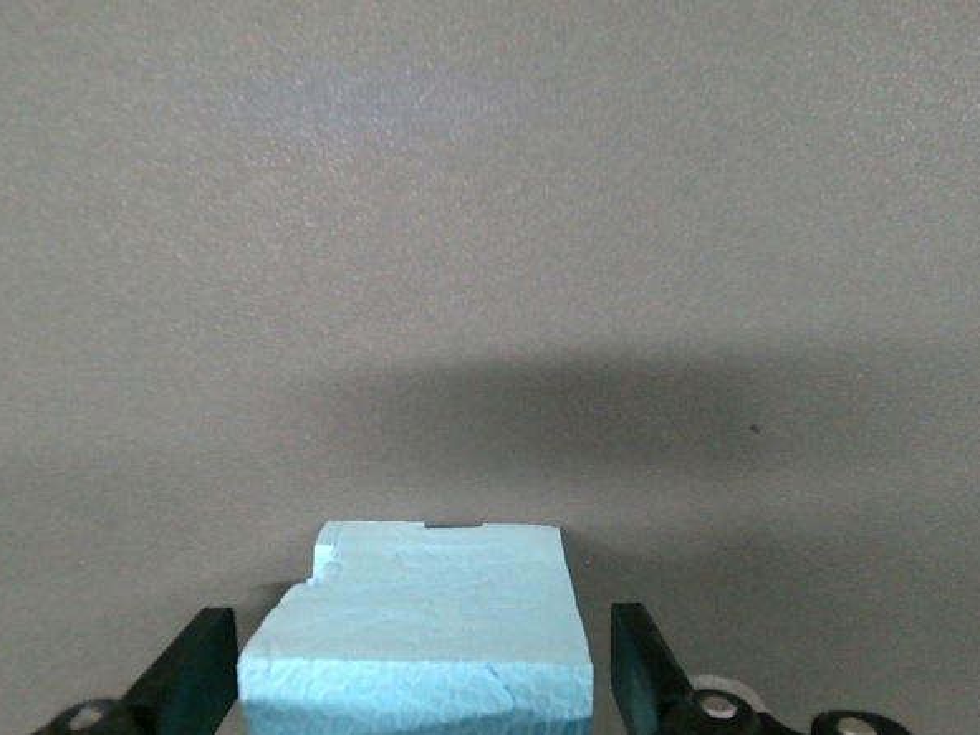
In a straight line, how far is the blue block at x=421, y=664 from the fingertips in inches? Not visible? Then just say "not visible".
2.5
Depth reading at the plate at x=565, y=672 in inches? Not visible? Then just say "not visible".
not visible
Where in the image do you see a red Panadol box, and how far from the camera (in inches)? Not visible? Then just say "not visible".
not visible
